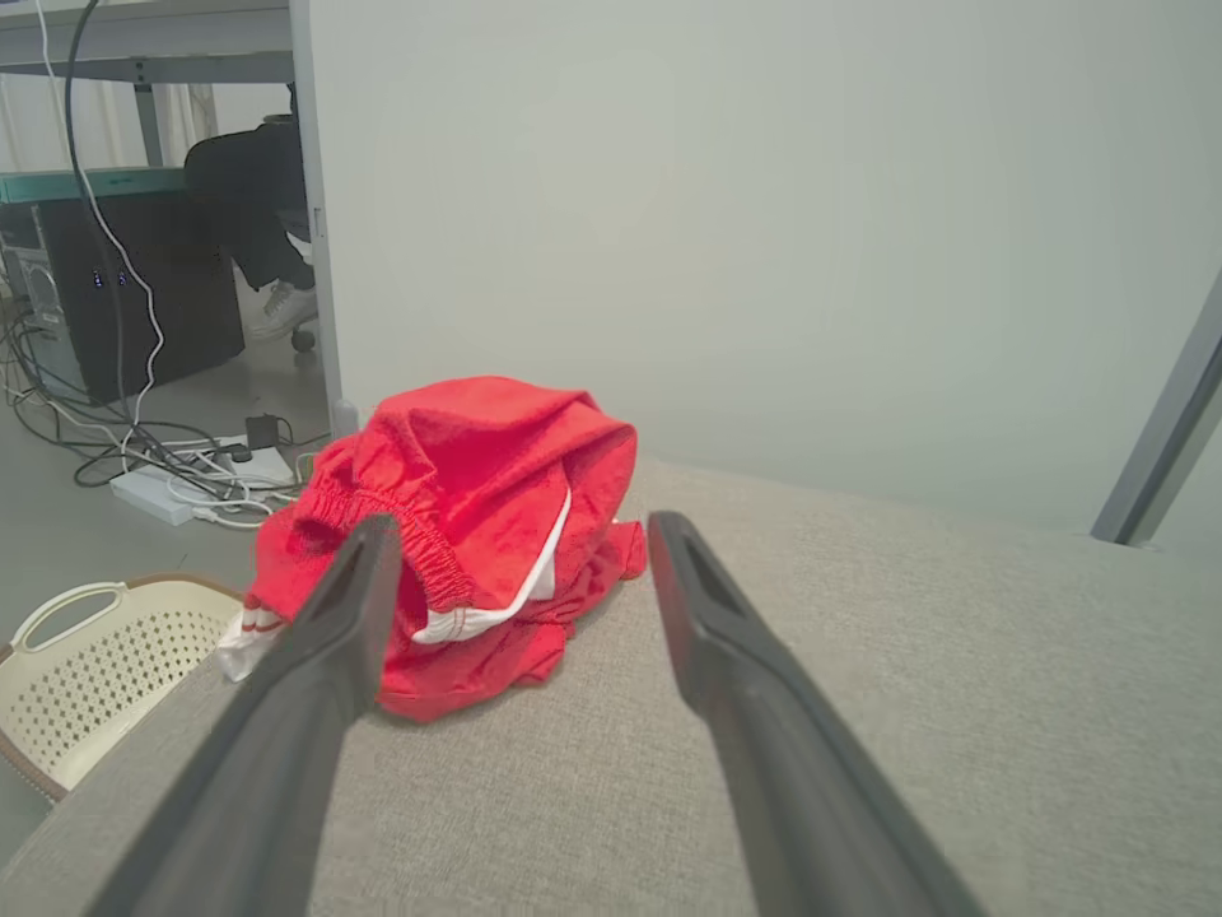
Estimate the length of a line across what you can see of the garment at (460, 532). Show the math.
True span ≈ 13.6 cm
Edges: (345, 438), (571, 623)
Span in the image = √((571 − 345)² + (623 − 438)²) = 292 px
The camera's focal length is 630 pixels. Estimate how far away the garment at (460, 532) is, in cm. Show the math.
Depth = focal length × true span ÷ span in the image = 630 × 13.6 ÷ 292 = 29.3 cm
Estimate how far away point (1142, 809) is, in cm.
23.2
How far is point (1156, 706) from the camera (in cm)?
27.9
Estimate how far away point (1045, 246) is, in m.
0.595
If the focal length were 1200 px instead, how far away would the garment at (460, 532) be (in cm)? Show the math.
Depth = focal length × true span ÷ span in the image = 1200 × 13.6 ÷ 292 = 55.9 cm
